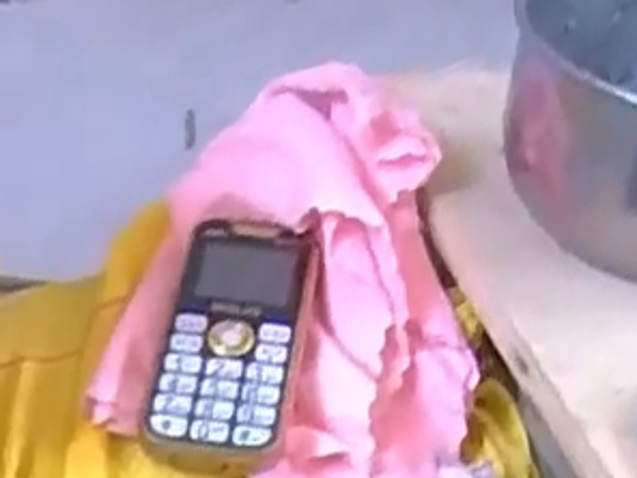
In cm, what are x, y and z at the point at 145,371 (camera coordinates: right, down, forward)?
(-7.4, 5.7, 52.4)

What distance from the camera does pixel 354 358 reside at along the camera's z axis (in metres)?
0.530

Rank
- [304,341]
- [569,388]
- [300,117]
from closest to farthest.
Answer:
[569,388] → [304,341] → [300,117]

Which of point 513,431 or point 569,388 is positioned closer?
point 569,388

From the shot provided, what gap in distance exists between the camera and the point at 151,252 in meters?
0.583

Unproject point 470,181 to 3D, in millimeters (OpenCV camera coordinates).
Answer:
(74, -28, 600)

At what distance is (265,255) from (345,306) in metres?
0.043

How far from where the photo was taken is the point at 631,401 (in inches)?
18.30

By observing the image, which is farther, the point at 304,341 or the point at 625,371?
the point at 304,341

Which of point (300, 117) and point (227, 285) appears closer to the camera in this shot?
point (227, 285)

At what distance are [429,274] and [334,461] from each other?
4.42 inches

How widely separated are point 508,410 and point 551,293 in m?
0.075

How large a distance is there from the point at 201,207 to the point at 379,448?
0.150m

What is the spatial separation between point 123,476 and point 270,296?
0.105 meters

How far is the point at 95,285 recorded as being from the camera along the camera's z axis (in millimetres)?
575

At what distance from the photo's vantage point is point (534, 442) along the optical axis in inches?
22.62

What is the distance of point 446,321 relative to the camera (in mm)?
558

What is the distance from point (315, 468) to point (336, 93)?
0.205 meters

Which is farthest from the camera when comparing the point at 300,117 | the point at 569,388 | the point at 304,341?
the point at 300,117

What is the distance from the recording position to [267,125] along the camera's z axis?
622 millimetres

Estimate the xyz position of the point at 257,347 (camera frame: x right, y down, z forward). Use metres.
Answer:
(-0.026, 0.046, 0.517)

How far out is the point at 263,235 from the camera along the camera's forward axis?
566 millimetres

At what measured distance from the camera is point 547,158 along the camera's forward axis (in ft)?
1.860
